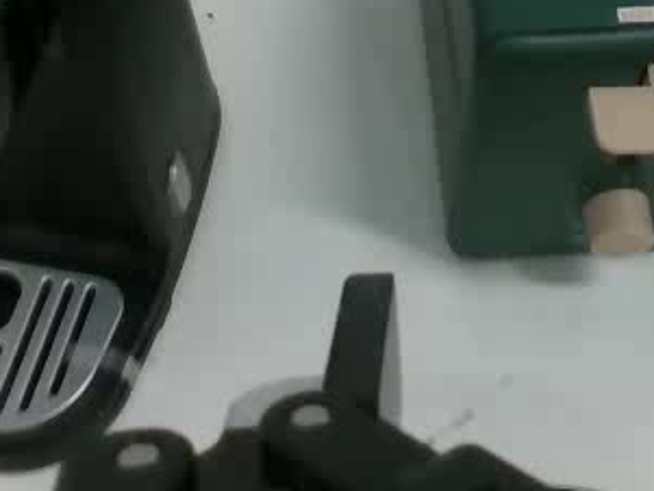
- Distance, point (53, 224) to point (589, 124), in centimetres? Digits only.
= 22.2
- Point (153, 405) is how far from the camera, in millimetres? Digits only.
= 546
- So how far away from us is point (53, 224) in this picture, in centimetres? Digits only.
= 54.0
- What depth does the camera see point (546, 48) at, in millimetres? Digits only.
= 437
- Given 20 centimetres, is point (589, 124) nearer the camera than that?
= no
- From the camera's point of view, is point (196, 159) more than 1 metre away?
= no
